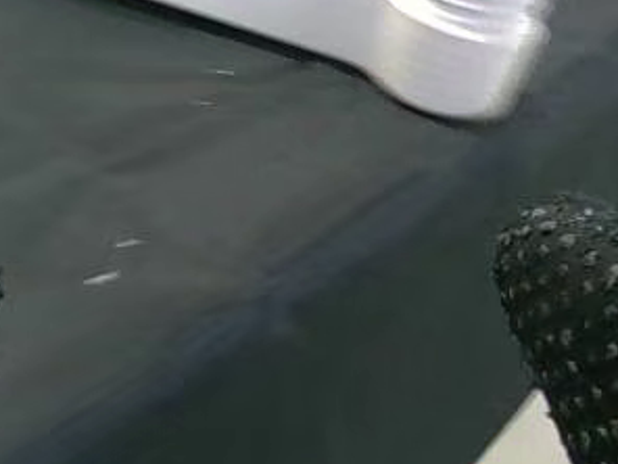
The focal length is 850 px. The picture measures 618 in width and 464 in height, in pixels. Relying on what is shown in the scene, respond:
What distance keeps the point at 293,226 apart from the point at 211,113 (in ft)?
0.206

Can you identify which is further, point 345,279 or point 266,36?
point 266,36

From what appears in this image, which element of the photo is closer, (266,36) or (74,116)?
(74,116)

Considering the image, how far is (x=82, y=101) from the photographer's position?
0.289 meters

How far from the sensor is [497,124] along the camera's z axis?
1.097ft

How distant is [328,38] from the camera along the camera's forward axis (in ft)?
1.148

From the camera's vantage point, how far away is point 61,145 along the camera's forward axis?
268 mm

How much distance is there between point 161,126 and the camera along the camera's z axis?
0.942 ft

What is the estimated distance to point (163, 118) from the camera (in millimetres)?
292

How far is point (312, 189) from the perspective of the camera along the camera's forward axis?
27.8cm

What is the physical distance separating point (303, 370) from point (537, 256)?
0.162 m

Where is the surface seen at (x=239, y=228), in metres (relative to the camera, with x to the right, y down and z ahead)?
(-0.021, -0.001, 0.256)

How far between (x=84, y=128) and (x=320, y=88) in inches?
3.74

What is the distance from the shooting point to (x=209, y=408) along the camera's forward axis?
0.730 ft

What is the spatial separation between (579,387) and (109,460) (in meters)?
0.135

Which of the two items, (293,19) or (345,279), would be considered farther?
(293,19)

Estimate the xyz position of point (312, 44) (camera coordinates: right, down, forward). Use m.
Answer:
(0.001, -0.077, 0.353)

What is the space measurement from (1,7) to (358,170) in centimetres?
15.9

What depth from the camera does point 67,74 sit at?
0.300 meters

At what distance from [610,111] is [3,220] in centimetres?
27.0

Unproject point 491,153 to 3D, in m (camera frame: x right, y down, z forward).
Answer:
(0.065, -0.029, 0.321)
